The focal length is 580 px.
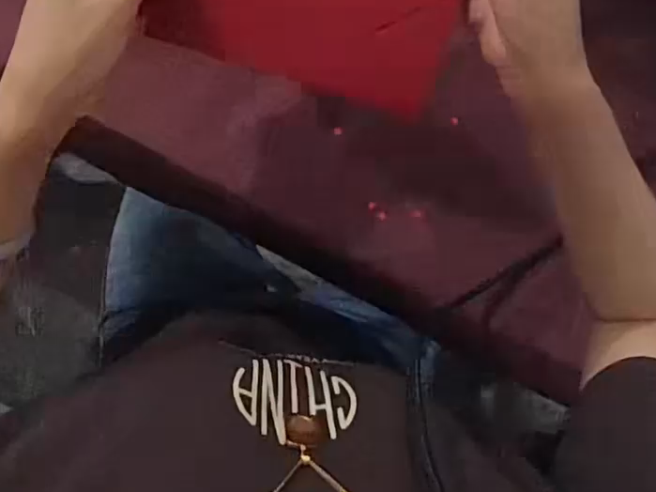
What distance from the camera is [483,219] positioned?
1.354 feet

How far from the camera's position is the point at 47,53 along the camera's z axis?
0.214 m

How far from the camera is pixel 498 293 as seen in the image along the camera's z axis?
0.434m

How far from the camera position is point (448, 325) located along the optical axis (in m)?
0.434

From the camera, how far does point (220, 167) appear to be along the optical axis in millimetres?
396

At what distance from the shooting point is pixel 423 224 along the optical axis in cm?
41.0
